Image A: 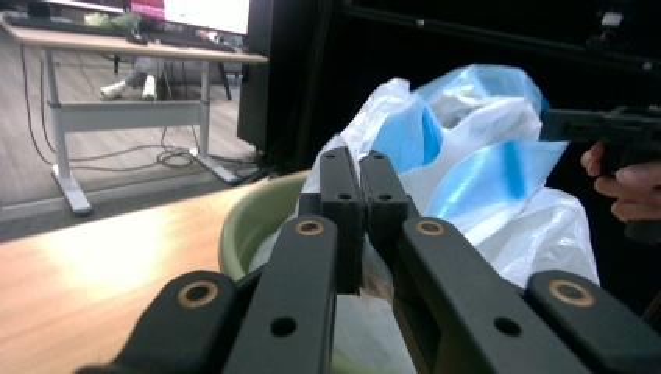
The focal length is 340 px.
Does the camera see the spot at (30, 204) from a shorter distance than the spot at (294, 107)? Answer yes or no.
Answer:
yes
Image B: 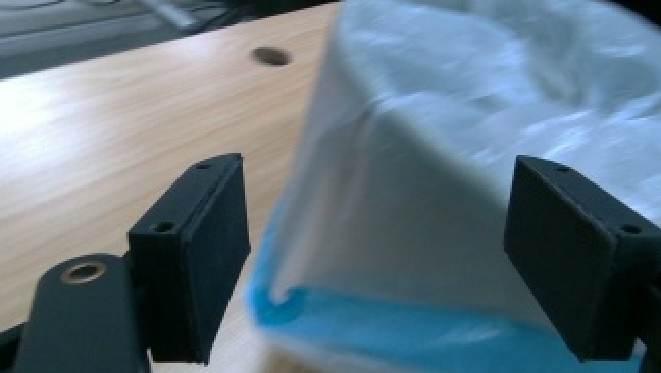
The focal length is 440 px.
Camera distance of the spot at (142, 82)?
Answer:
0.47 meters
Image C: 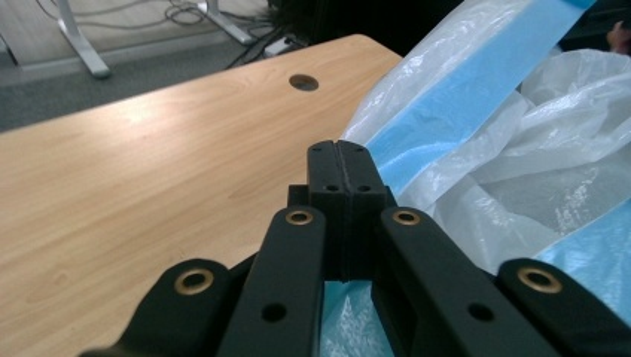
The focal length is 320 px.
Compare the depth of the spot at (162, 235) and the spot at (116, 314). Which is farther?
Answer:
the spot at (162, 235)
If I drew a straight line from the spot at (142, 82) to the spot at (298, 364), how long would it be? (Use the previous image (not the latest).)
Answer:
0.34 meters
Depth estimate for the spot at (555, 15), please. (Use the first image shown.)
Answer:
1.04 meters
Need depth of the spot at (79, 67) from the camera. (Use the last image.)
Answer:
1.40 meters
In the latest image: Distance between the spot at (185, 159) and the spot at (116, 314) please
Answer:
0.17 meters
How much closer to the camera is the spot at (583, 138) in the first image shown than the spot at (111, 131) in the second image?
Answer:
0.14 meters
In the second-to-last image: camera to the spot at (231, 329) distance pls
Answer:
0.29 meters
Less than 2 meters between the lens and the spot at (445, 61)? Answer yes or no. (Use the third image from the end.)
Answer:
yes
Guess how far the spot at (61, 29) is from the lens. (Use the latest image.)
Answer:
1.52 meters
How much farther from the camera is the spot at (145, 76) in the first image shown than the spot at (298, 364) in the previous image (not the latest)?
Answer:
2.69 meters
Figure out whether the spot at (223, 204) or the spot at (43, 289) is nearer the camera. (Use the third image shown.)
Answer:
the spot at (43, 289)
